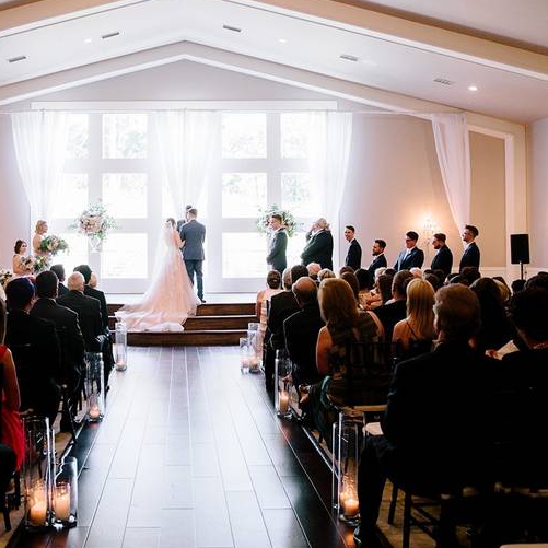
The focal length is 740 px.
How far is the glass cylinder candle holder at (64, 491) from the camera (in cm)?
378.1
